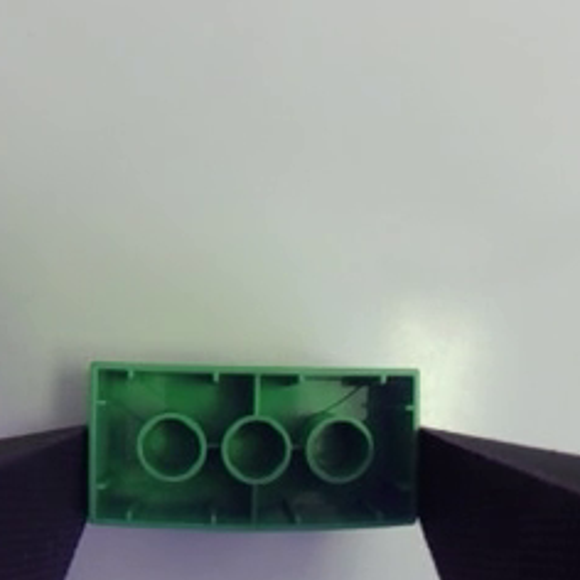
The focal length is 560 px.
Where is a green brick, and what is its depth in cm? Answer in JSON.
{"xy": [237, 448], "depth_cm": 10.4}
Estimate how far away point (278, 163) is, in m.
0.14
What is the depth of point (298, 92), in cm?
14.5
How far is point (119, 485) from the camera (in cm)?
10.3
